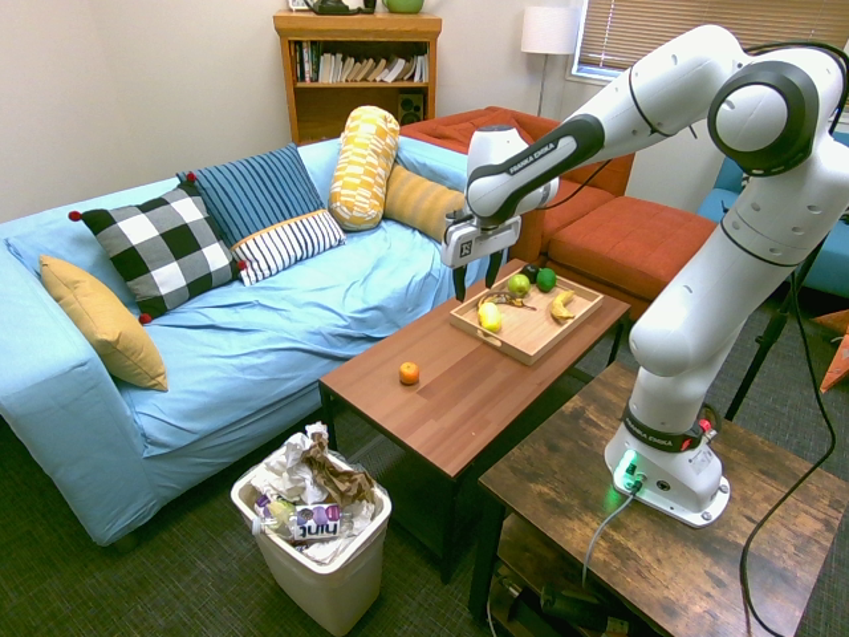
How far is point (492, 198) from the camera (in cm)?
85.1
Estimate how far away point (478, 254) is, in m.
1.06
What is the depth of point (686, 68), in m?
0.65
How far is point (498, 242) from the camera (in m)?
1.09
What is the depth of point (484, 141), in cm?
93.0
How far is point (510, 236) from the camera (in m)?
1.11
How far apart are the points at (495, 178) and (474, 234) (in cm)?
19.4
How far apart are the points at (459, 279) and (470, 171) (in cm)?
21.9
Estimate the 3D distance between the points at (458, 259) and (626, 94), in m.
0.42
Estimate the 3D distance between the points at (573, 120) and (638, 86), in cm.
9.0
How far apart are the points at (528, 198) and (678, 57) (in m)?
0.29
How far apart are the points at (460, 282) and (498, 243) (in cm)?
11.1
